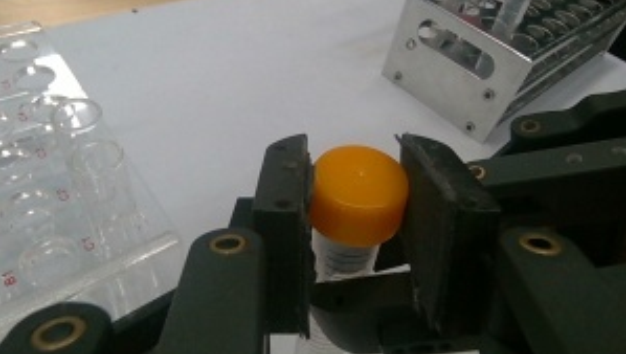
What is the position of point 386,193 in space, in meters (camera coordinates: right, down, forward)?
(0.015, 0.003, 0.092)

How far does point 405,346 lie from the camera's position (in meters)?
0.105

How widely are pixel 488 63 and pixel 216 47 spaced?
207 millimetres

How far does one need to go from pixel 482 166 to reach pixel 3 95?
19.4cm

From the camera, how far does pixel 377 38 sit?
0.415 meters

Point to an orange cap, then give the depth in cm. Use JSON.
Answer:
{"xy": [359, 193], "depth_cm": 9.1}

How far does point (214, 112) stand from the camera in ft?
1.019

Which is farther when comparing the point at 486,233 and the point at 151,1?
the point at 151,1

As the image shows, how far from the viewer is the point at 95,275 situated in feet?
0.473

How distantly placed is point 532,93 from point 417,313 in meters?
0.304

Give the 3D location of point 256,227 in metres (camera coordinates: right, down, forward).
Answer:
(-0.009, 0.008, 0.076)

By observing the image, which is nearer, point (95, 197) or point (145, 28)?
point (95, 197)

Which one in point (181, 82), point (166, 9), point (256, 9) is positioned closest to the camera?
point (181, 82)

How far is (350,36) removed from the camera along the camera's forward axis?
0.411 meters

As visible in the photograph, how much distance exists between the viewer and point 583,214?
12.0cm

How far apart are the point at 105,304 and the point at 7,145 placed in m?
0.077

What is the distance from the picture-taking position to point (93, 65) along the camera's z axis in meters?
0.323

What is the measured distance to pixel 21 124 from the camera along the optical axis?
183 millimetres
